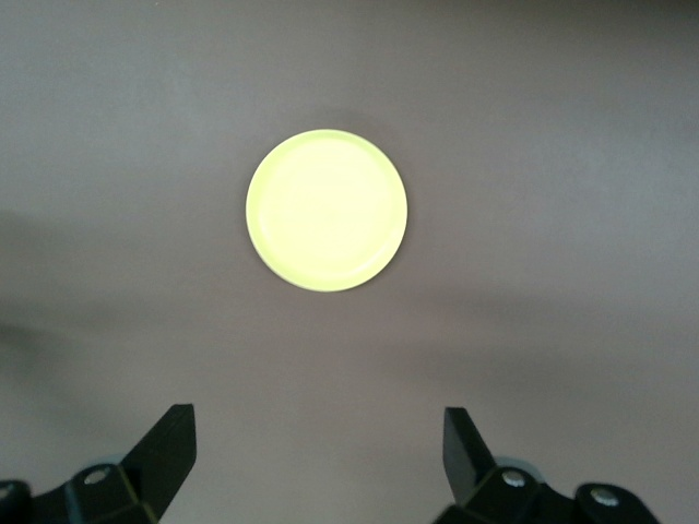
Q1. Has point <54, 297> got more than 360 millimetres of space between it and the camera? (Y/N)
A1. Y.

Q2. Has point <212, 404> got more than 370 millimetres of space between it and the camera? (Y/N)
A2. Y.

Q3. Has point <74, 86> got more than 800 millimetres of space between it and the camera? (Y/N)
A3. N.

Q4. Has point <522, 78> got more than 200 millimetres of space between it and the camera? (Y/N)
A4. Y.

